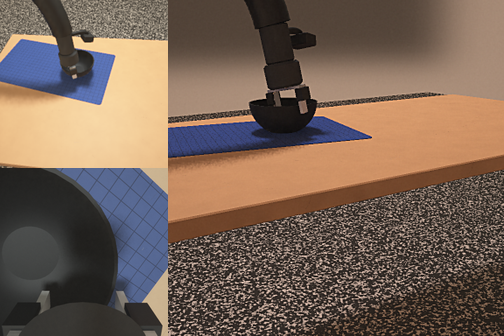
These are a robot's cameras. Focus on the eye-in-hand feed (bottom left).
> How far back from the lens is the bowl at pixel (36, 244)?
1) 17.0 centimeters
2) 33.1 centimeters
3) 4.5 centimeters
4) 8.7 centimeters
1
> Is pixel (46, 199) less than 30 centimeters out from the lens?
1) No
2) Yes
2
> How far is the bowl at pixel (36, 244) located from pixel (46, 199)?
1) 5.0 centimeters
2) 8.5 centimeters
1
